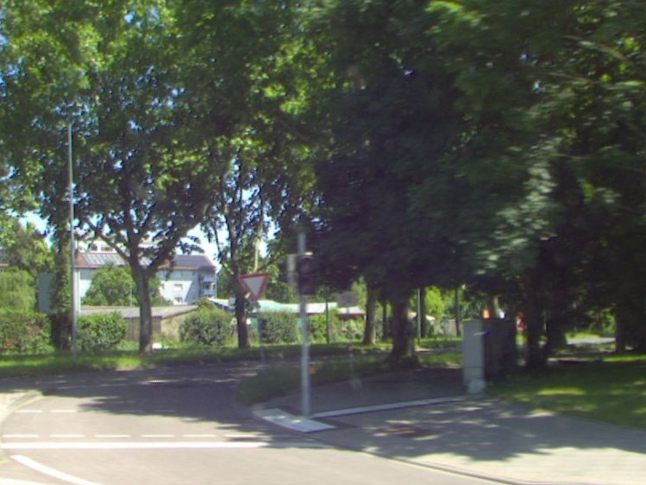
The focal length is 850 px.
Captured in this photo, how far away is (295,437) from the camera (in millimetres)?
13590

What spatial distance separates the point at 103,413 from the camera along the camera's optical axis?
16.5m

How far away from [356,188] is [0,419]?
1000 centimetres

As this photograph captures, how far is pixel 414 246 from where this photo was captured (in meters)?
17.8

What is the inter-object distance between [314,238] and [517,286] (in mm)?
5810

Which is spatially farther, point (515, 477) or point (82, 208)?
point (82, 208)

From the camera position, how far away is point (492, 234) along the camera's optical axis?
1585 centimetres

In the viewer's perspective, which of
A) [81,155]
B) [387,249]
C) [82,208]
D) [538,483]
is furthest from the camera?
[82,208]

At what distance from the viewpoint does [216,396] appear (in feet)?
69.2

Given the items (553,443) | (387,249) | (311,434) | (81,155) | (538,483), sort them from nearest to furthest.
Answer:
(538,483), (553,443), (311,434), (387,249), (81,155)

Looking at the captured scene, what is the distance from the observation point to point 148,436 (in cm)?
1286

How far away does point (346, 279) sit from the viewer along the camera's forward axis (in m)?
20.8

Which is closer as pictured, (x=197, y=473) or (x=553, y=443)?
(x=197, y=473)

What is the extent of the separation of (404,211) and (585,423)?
6885 millimetres

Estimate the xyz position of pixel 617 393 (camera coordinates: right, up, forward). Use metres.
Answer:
(5.32, -2.67, 15.90)

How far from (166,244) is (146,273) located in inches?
97.5

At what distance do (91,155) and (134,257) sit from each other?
25.8 ft

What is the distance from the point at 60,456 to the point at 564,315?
15424 mm

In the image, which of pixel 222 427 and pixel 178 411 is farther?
pixel 178 411

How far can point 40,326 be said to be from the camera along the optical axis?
55.1 m

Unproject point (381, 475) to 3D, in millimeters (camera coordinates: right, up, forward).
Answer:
(672, -2582, 9735)

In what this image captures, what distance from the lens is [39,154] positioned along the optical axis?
41.3 meters

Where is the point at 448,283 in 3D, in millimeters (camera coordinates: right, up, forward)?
(2872, -941, 20121)
